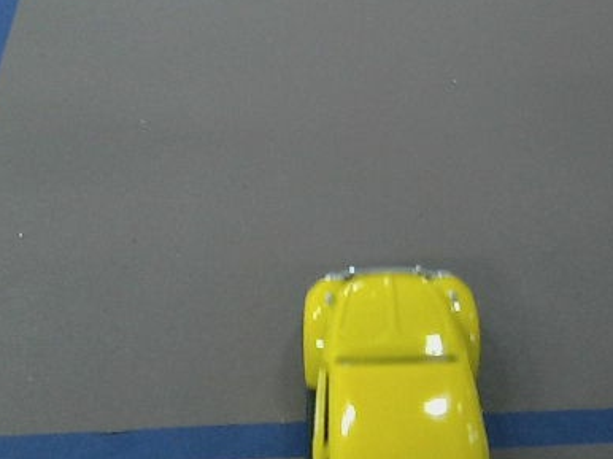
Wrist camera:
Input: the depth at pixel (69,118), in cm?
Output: It's 27.7 centimeters away.
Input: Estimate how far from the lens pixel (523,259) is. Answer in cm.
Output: Estimated at 23.5 centimeters.
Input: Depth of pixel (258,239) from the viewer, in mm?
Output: Close to 243 millimeters.
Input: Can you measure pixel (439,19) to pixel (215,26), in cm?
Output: approx 9.1 centimeters
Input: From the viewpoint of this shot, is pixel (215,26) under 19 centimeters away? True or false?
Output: False.
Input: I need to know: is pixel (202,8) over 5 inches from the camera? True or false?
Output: True.
